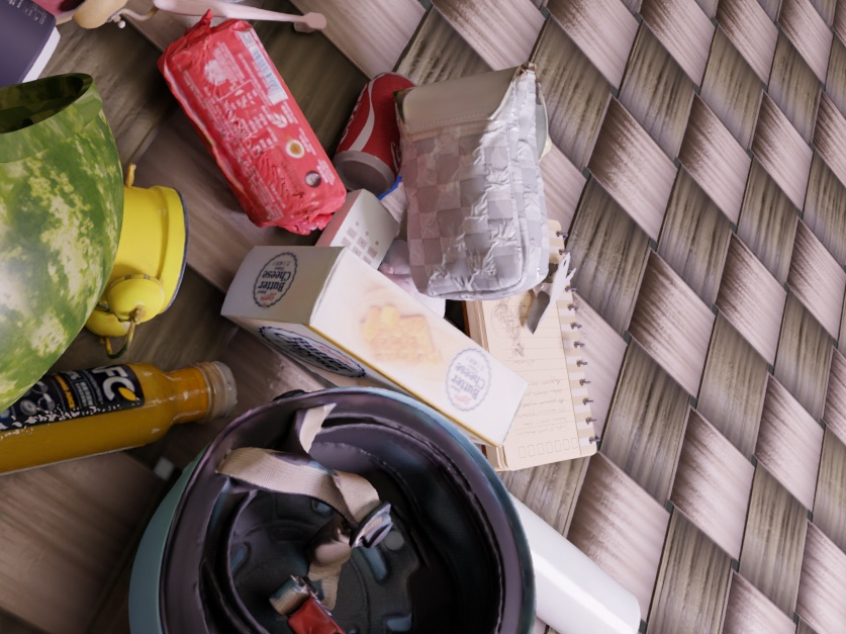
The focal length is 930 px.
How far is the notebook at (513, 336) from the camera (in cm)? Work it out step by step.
Edges: (548, 219), (586, 457)
Real size: about 21.4 cm
Size in the image = sqrt((586 - 548)^2 + (457 - 219)^2) = 241 px
Distance from the camera = focal length * real size / size in the image = 930 * 21.4 / 241 = 82.6 cm
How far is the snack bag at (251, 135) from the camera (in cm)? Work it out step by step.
Edges: (192, 26), (314, 231)
Real size: about 17.2 cm
Size in the image = sqrt((314 - 192)^2 + (231 - 26)^2) = 239 px
Distance from the camera = focal length * real size / size in the image = 930 * 17.2 / 239 = 66.9 cm
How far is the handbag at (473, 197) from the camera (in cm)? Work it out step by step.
Edges: (471, 75), (482, 300)
Real size: about 17.4 cm
Size in the image = sqrt((482 - 471)^2 + (300 - 75)^2) = 225 px
Distance from the camera = focal length * real size / size in the image = 930 * 17.4 / 225 = 71.9 cm
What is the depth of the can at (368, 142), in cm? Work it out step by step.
Edges: (385, 73), (360, 189)
Real size: about 9.7 cm
Size in the image = sqrt((385 - 360)^2 + (189 - 73)^2) = 119 px
Distance from the camera = focal length * real size / size in the image = 930 * 9.7 / 119 = 75.8 cm
